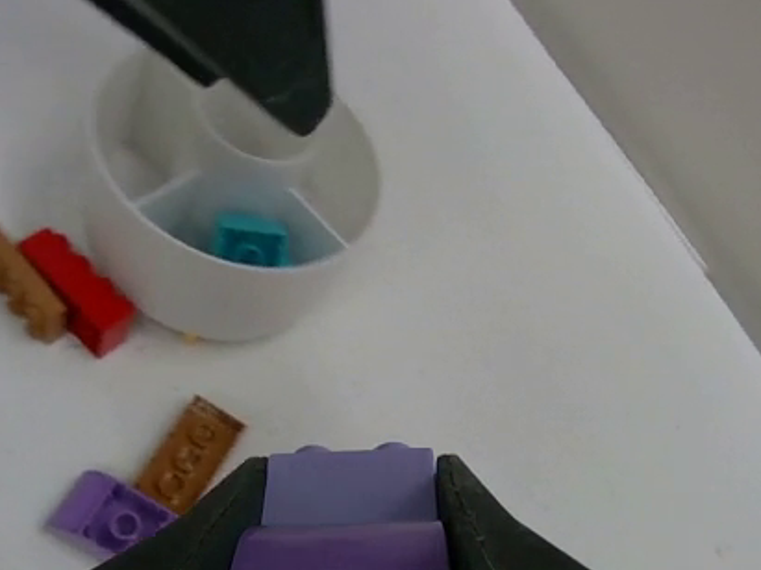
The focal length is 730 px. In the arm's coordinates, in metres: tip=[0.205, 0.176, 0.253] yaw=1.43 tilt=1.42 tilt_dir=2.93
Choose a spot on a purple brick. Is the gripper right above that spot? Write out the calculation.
Purple brick: pixel (104, 511)
Going straight down, the gripper lands at: (356, 473)
Error right in the picture ≈ -0.036 m
Error up in the picture ≈ 0.059 m, ignoring height (the point only appears below the landing spot because of the viewpoint)
Picture right, in the arm's axes = (cos(yaw), sin(yaw)) = (cos(1.43), sin(1.43)) = (0.140, 0.990)
Picture up, in the arm's axes = (-sin(yaw), cos(yaw)) = (-0.990, 0.140)
Move = error right × picture right + error up × picture up = -0.036 × (0.140, 0.990) + 0.059 × (-0.990, 0.140) = (-0.063, -0.027) m
New position = tip + move = (0.205, 0.176) + (-0.063, -0.027) = (0.142, 0.149) m
Distance to move = √((-0.063)² + (-0.027)²) = 0.069 m
Lined up (within 0.02 m)? 0.069 ≥ 0.02, so no
